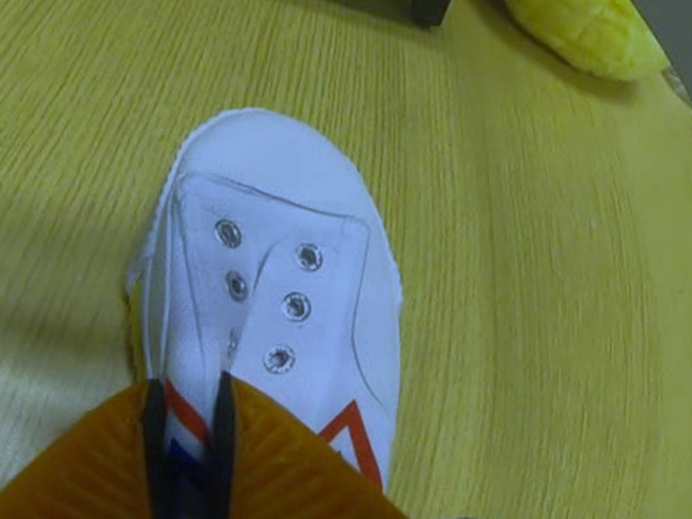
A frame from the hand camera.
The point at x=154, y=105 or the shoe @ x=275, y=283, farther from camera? The point at x=154, y=105.
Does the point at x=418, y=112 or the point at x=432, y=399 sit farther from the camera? The point at x=418, y=112.
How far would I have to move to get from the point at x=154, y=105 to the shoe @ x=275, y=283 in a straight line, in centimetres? 10.5 cm.
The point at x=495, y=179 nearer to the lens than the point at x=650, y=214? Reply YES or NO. YES.
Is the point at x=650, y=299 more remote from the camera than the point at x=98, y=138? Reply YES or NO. YES.
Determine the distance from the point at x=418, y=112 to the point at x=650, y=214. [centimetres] 17.3 cm.
